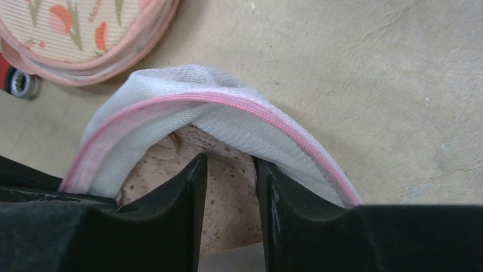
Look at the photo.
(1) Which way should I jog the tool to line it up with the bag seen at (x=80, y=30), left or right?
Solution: Easy: left.
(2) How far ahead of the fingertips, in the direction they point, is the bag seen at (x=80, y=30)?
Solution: Approx. 11.7 cm.
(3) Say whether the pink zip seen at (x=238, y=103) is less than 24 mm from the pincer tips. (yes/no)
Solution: No
